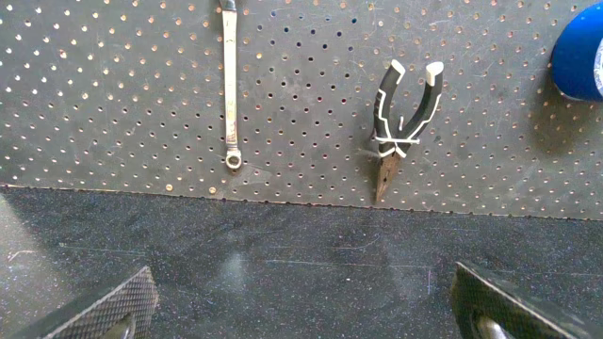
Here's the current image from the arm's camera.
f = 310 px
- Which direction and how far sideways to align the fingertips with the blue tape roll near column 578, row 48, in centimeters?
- Right: 25.0 centimeters
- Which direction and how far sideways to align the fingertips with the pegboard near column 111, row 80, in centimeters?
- Left: 20.7 centimeters
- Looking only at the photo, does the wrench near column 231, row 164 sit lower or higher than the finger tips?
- Higher
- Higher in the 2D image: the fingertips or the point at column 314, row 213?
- The point at column 314, row 213
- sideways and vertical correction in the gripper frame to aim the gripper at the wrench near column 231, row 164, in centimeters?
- Left: 8.9 centimeters, then down: 7.7 centimeters
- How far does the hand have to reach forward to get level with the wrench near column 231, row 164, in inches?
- ~9.5 inches
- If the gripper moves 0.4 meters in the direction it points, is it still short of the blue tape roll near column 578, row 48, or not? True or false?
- False
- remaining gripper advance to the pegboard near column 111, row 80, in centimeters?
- ~24.1 centimeters
